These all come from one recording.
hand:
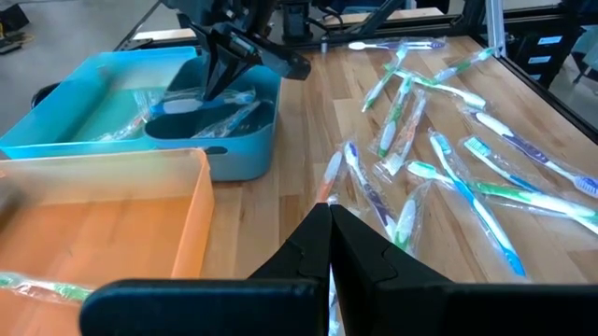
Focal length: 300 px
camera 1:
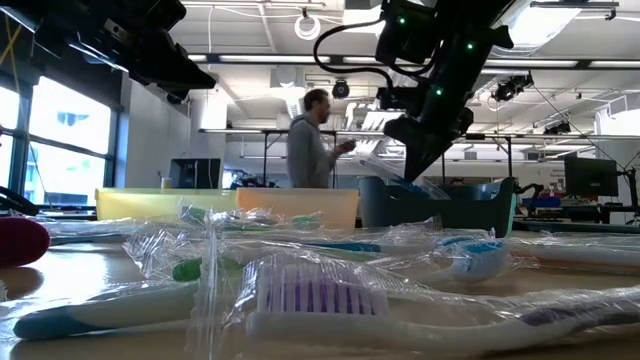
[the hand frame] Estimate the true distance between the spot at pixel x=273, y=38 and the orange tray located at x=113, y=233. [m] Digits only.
0.49

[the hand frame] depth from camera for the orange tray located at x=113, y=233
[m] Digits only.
0.33

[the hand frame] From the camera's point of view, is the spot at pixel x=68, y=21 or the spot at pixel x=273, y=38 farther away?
spot at pixel x=68, y=21

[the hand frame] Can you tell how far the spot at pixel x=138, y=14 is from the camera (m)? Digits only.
3.66

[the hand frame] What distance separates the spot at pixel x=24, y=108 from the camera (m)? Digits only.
2.27

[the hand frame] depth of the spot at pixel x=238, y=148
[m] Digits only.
0.32

